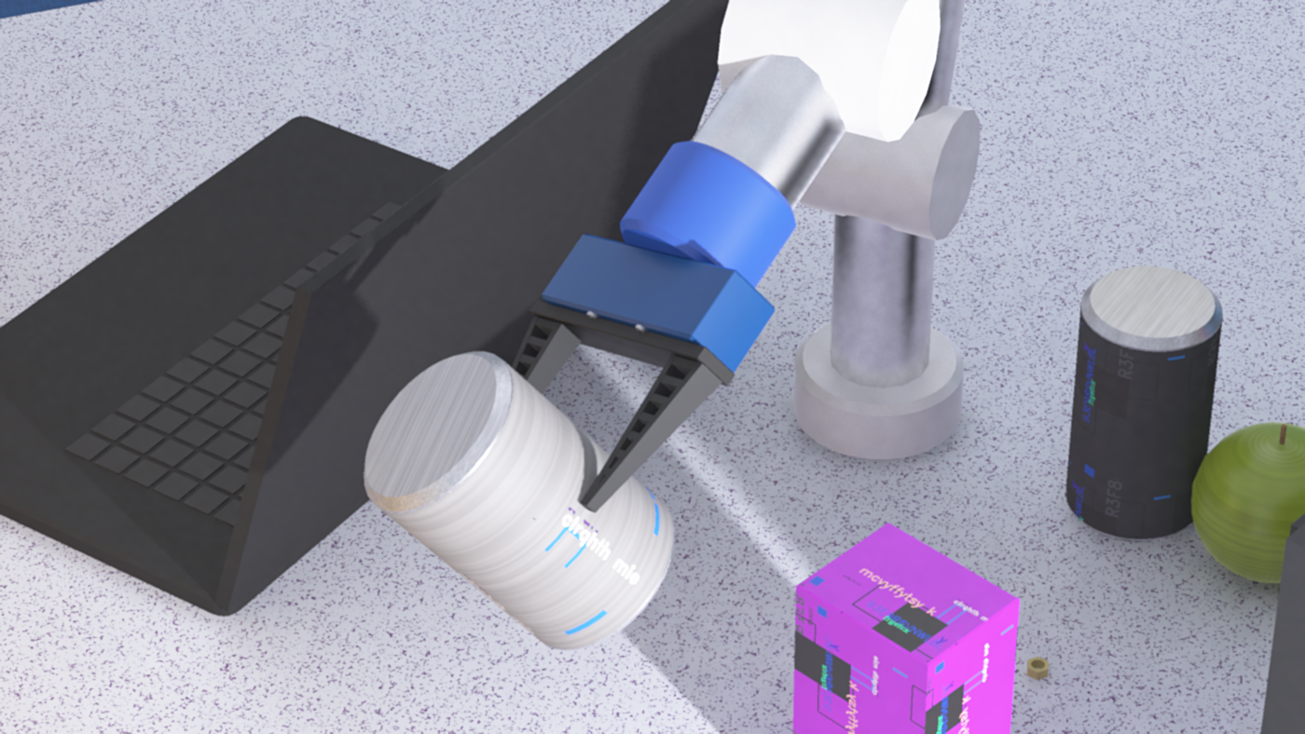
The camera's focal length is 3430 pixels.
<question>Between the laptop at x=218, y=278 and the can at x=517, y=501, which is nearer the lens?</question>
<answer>can</answer>
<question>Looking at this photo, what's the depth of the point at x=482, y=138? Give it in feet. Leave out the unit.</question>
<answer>6.4</answer>
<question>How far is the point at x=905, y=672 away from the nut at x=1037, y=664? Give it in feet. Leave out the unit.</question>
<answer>0.6</answer>
